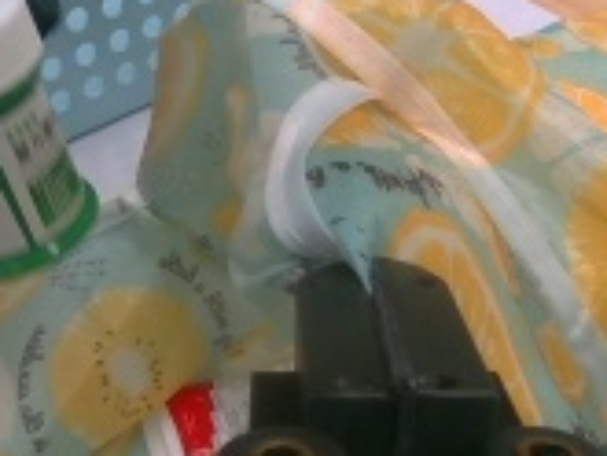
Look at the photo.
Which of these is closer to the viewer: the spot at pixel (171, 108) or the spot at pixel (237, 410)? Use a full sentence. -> Of the spot at pixel (171, 108) and the spot at pixel (237, 410), the lower depth value goes to the spot at pixel (171, 108).
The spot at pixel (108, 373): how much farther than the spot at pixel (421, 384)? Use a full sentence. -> Taking the spot at pixel (421, 384) as the reference, the spot at pixel (108, 373) is farther away by 5.5 in.
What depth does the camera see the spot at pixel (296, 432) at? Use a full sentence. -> The distance from the camera to the spot at pixel (296, 432) is 2.9 in.
